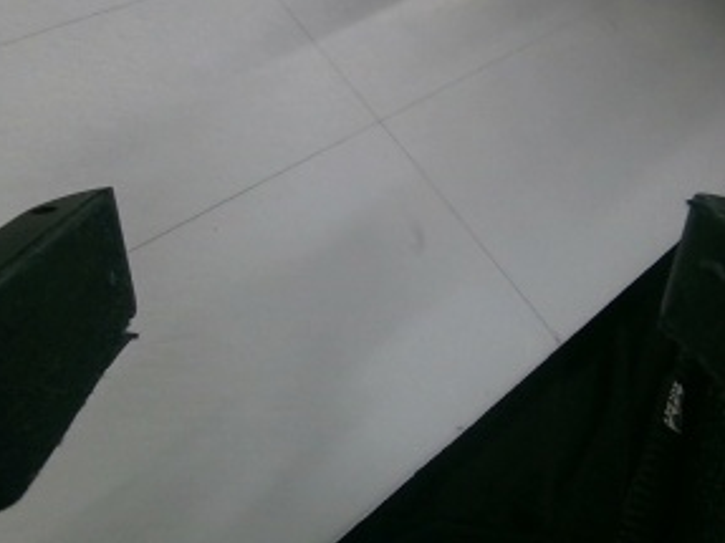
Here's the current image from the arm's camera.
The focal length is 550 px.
proximity winner pixel (x=501, y=311) vs pixel (x=589, y=147) ... pixel (x=501, y=311)
sensor-to-pixel (x=165, y=79) distance ... 8 in
depth to pixel (x=286, y=210) ... 7 in
Distance (pixel (x=549, y=178), pixel (x=352, y=190)) ... 3 in
est. distance pixel (x=286, y=210) to pixel (x=589, y=147) ... 5 in
pixel (x=413, y=82) camera distance ... 9 in
